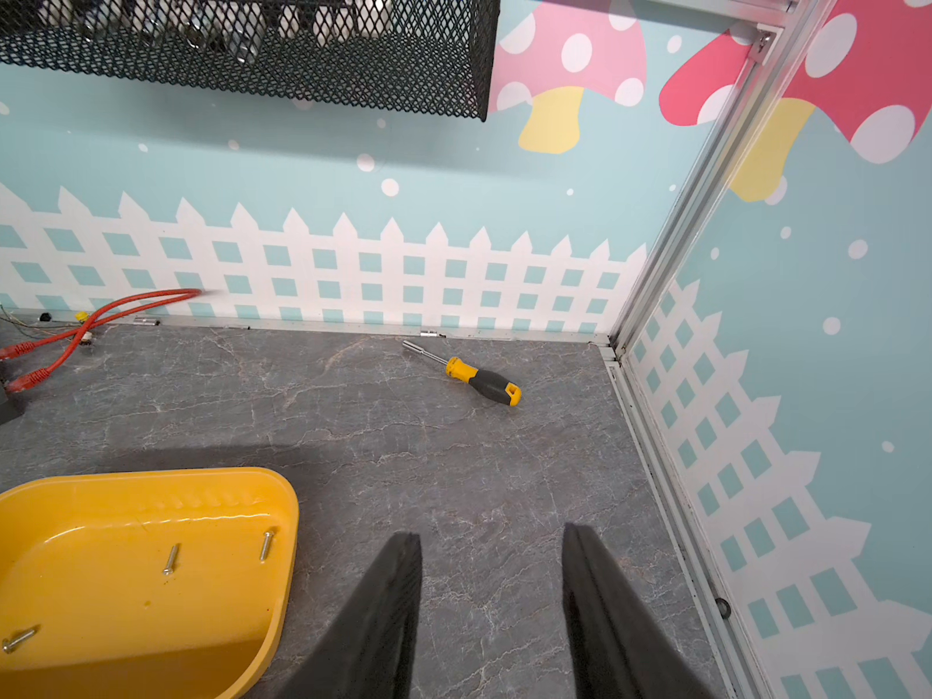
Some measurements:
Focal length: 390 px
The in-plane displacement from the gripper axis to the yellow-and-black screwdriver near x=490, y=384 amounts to 6 mm left and 201 mm down.
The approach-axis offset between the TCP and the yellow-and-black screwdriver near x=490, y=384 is 387 mm.
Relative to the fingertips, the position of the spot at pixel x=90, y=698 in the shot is lower.
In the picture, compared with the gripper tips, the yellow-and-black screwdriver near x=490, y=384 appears higher.
